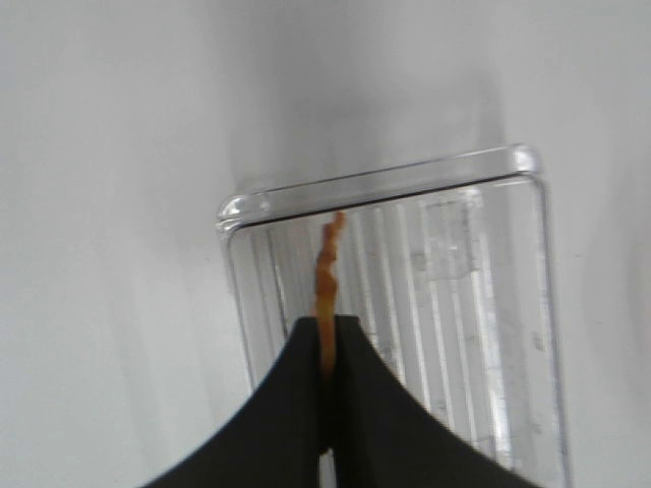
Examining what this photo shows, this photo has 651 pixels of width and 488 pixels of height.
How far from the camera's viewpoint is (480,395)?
0.875 feet

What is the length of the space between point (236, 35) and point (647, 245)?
231mm

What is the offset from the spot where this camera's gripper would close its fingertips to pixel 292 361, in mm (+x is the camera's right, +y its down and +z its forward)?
(-6, -6, -26)

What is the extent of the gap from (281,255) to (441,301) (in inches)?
3.37

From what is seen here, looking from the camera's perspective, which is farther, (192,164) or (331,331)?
(192,164)

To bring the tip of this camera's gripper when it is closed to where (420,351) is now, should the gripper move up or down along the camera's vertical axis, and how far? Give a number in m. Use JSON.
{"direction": "down", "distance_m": 0.035}

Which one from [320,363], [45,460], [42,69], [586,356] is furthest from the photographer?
[586,356]

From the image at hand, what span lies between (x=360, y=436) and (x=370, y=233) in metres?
0.180

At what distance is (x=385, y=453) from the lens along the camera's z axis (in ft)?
0.216

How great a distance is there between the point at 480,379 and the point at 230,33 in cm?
21.2

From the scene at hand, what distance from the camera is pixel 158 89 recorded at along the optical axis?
0.227m

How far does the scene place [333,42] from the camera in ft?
0.760

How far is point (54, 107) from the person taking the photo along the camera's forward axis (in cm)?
22.4

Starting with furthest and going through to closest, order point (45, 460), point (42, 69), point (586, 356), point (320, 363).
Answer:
point (586, 356) → point (45, 460) → point (42, 69) → point (320, 363)

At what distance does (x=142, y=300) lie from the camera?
242 millimetres

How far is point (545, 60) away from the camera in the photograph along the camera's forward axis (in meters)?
0.242

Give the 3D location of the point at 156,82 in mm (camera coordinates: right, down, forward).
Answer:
(-75, -62, 227)

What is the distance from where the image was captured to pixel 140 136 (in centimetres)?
23.0

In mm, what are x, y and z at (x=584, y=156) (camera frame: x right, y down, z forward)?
(130, -33, 252)

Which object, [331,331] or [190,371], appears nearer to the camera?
[331,331]

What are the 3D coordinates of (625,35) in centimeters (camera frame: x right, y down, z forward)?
(14.5, -9.0, 24.4)

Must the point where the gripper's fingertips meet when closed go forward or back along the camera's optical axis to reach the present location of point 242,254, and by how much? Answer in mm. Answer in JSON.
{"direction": "forward", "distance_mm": 122}

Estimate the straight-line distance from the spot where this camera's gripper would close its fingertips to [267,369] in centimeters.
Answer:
14.2

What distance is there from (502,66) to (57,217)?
0.220 meters

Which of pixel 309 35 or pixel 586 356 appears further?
pixel 586 356

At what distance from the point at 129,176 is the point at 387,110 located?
12.4cm

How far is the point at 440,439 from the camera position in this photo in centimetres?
7.0
